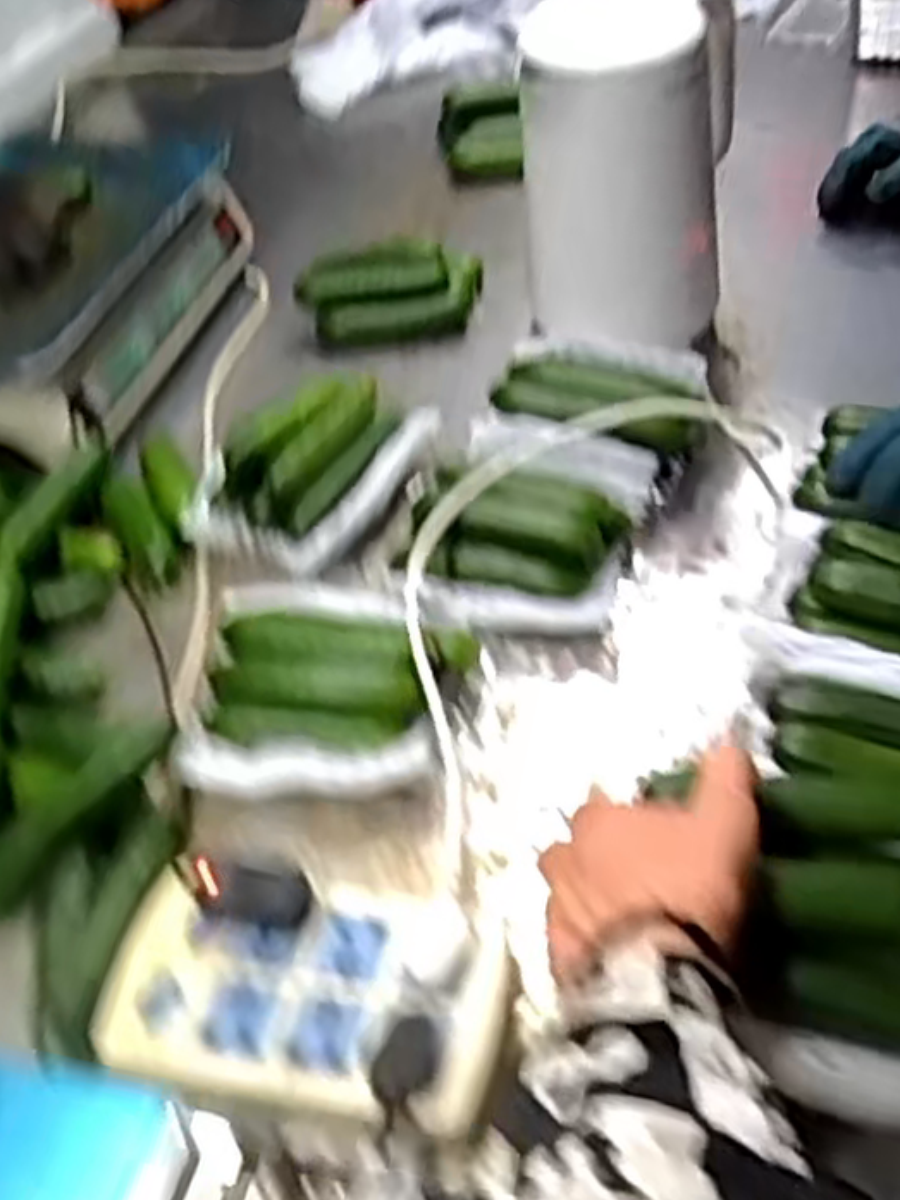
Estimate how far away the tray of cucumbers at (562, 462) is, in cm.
76.4
